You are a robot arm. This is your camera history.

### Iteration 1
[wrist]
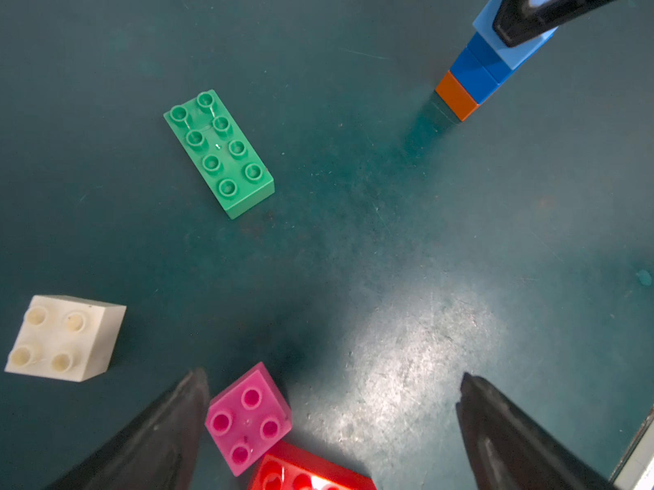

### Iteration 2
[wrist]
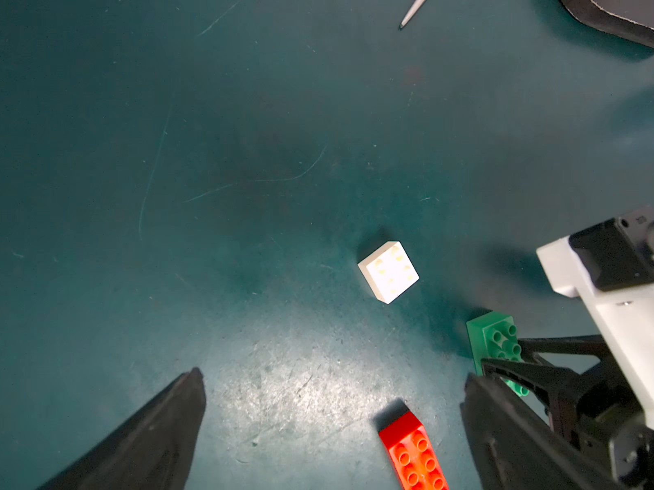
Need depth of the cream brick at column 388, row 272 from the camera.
19.7 centimeters
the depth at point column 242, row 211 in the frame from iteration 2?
19.6 centimeters
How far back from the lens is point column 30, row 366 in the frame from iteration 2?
16.9 centimeters
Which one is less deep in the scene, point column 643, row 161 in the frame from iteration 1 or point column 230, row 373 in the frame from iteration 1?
point column 230, row 373 in the frame from iteration 1
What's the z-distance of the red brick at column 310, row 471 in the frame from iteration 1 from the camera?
13.4 centimeters
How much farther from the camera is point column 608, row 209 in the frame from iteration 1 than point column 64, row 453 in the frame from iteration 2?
3.2 centimeters
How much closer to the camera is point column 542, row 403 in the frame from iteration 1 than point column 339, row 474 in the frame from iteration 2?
3.7 centimeters
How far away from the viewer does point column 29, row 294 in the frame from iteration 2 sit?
17.0 centimeters
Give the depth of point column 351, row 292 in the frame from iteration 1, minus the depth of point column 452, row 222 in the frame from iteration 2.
-6.6 centimeters
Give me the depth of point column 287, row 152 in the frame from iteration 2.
20.3 centimeters
